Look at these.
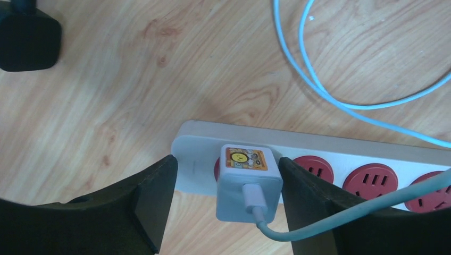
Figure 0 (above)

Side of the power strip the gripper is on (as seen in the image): left
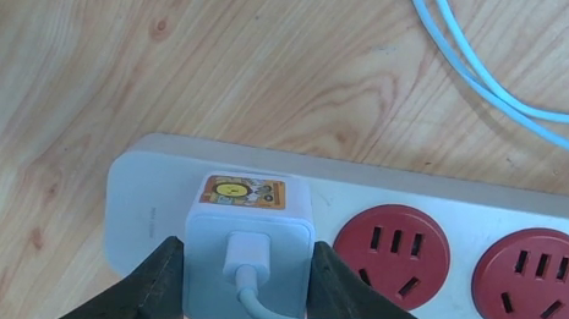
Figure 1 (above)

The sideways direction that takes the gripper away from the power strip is right.
